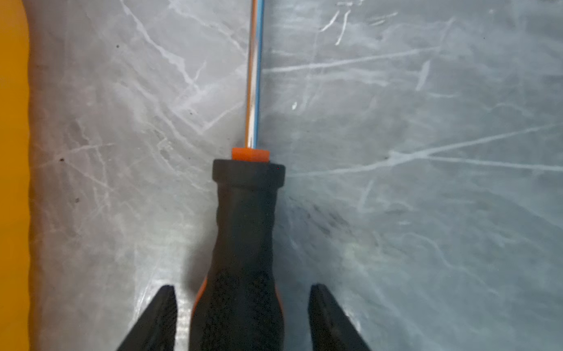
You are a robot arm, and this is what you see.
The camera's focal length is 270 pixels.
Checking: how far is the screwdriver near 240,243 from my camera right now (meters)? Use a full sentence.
The z-distance from the camera to the screwdriver near 240,243 is 0.088 meters.
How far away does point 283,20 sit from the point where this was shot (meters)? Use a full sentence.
Looking through the camera, point 283,20 is about 0.102 meters away.
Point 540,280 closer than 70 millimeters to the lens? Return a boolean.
False
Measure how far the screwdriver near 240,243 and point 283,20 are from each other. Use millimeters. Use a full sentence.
The straight-line distance between the screwdriver near 240,243 and point 283,20 is 79 millimeters.
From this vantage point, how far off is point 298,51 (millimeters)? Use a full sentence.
Point 298,51 appears at a camera distance of 103 millimeters.
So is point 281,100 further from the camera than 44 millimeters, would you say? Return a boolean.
True
